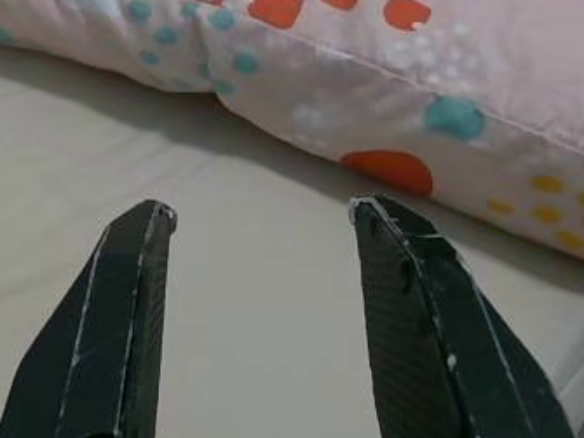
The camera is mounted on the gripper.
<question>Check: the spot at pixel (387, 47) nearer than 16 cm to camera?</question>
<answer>nope</answer>
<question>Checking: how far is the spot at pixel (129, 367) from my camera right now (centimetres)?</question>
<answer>Roughly 7.3 cm from the viewpoint.</answer>
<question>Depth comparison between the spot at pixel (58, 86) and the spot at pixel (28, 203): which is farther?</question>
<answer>The farther one is the spot at pixel (58, 86).</answer>
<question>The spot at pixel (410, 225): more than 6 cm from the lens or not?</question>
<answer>yep</answer>
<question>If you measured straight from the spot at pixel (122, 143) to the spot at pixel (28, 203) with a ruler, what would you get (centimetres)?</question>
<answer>That's roughly 7.3 cm.</answer>
